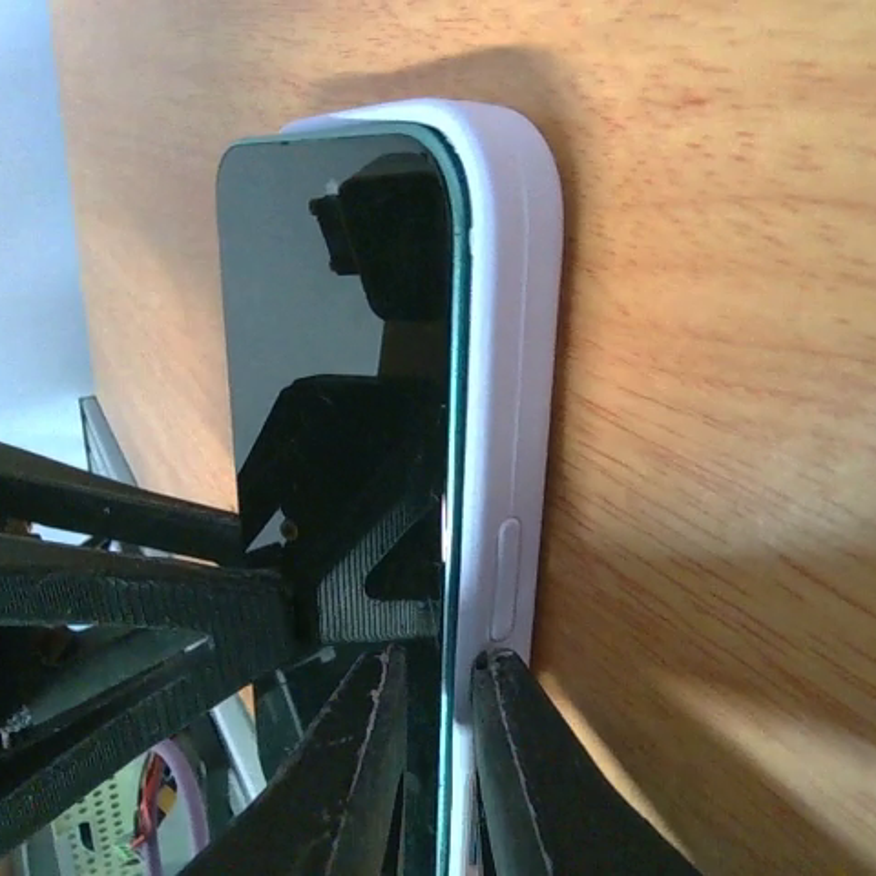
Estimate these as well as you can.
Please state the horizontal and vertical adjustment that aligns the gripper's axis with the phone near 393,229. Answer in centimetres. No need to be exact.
1 cm to the left, 6 cm up
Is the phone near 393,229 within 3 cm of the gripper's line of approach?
no
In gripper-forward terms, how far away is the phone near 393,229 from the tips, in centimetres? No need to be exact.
2 cm
